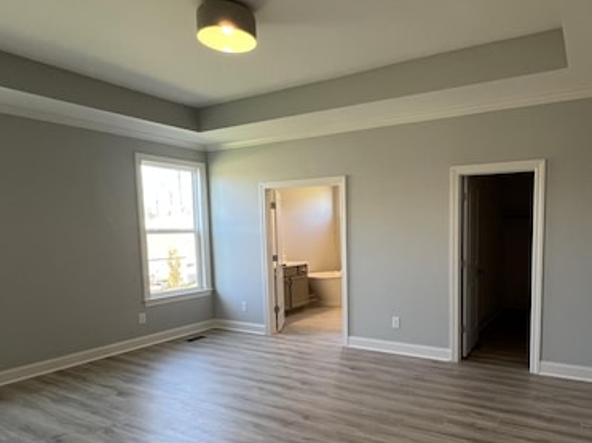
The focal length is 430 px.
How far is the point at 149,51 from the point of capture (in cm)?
389

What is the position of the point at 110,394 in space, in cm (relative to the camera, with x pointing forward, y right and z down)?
(394, -156, 153)

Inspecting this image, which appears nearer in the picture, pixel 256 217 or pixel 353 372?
pixel 353 372

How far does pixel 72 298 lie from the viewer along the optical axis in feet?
16.3

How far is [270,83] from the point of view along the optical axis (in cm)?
449

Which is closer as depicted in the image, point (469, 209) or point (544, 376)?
point (544, 376)

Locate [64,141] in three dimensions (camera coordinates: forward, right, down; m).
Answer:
(5.00, -2.26, -0.77)

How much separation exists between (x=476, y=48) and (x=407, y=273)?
87.8 inches

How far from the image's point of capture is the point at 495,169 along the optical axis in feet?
12.6

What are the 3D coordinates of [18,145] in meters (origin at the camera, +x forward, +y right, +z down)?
(4.67, -2.51, -0.66)

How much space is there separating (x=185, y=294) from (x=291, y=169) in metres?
2.22

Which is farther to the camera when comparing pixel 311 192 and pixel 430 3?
pixel 311 192

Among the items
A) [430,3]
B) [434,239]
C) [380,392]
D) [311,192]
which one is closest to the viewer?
[430,3]

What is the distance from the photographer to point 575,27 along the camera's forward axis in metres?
2.39

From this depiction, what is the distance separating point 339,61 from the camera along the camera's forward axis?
382 cm

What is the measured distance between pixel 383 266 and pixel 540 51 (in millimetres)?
2528

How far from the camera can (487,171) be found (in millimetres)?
3914

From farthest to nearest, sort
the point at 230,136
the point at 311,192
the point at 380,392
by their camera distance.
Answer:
the point at 311,192, the point at 230,136, the point at 380,392

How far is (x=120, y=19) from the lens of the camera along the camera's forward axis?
11.1 ft

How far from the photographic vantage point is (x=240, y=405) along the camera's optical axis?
3441 millimetres

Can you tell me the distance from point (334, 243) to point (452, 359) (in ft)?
16.1

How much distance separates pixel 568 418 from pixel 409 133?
3.02 meters

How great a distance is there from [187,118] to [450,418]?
170 inches
